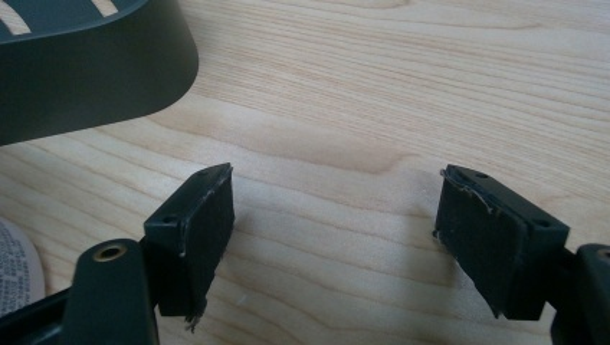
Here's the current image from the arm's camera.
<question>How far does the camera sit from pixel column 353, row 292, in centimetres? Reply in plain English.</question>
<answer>I'd estimate 9.5cm.</answer>
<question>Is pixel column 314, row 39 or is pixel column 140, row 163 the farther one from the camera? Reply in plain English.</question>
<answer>Pixel column 314, row 39 lies farther out.</answer>
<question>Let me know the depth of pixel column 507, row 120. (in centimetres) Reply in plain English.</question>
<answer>Approximately 12.7cm.</answer>
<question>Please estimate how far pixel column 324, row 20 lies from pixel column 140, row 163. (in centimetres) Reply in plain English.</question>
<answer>Best guess: 11.0cm.</answer>
